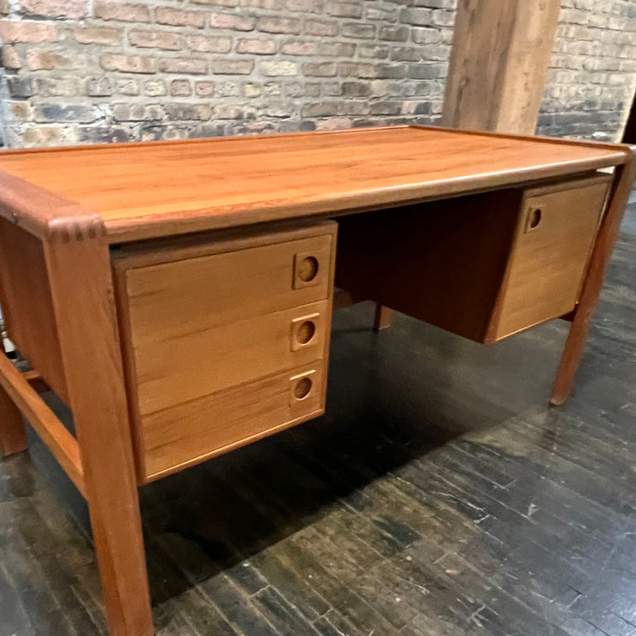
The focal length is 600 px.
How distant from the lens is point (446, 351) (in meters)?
2.11

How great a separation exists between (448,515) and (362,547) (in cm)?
23

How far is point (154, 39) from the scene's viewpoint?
1999 millimetres

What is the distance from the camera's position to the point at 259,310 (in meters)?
0.89

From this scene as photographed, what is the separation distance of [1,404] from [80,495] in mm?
291

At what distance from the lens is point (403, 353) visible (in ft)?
6.81

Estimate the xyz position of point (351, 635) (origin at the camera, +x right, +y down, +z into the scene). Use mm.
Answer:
(58, 542, 977)

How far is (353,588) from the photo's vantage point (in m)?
1.08

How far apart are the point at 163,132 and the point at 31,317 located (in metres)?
1.23

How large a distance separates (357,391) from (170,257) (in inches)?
44.3

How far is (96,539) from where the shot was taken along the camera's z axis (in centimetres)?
84

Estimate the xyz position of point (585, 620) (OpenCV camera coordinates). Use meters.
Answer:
(0.47, 0.54, 1.06)

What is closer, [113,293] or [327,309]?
[113,293]

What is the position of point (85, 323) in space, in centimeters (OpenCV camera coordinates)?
(-28, 1, 70)

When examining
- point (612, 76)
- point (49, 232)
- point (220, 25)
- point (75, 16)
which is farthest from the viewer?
point (612, 76)

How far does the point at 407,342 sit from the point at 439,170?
1.04m

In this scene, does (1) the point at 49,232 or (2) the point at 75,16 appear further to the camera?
(2) the point at 75,16

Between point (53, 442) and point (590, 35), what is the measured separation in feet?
12.5

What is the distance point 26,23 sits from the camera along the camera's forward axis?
171 centimetres

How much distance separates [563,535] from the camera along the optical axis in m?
1.26

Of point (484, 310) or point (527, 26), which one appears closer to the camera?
point (484, 310)

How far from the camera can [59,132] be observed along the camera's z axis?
6.06 feet

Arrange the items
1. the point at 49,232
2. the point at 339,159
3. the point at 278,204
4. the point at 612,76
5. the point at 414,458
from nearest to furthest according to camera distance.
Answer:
the point at 49,232, the point at 278,204, the point at 339,159, the point at 414,458, the point at 612,76
